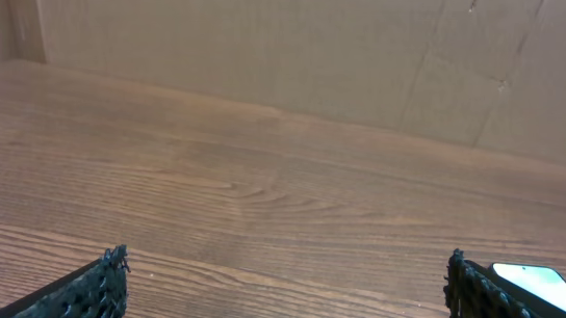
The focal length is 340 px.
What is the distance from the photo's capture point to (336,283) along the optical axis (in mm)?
306

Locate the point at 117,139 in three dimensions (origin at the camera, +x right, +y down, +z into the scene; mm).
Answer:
(-222, -26, 455)

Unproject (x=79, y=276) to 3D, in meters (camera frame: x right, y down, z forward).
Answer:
(-0.046, 0.027, 0.078)

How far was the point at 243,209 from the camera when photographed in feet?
1.22

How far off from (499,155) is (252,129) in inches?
17.61

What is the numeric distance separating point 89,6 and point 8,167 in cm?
35.5

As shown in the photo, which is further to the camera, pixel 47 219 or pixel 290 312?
pixel 47 219

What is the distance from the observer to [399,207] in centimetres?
41.9

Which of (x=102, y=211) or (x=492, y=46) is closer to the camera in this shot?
(x=102, y=211)

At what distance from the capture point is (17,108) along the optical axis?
486mm

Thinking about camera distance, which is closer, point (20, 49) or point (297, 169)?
point (297, 169)

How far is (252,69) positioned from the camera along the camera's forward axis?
0.61 meters

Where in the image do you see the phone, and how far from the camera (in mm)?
(539, 283), 329 mm

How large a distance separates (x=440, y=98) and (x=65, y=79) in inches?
26.04

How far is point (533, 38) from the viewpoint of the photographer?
0.53 metres

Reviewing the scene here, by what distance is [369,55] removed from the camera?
569mm

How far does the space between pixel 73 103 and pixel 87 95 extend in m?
0.04

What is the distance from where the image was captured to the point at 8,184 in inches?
13.85
